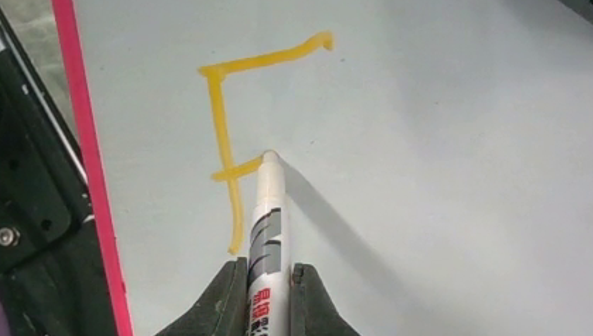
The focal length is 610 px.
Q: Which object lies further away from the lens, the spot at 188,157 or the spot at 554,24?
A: The spot at 188,157
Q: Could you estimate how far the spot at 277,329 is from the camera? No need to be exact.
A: About 11 centimeters
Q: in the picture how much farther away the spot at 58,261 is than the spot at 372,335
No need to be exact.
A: About 13 centimeters
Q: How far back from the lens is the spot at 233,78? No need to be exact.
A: About 16 centimeters
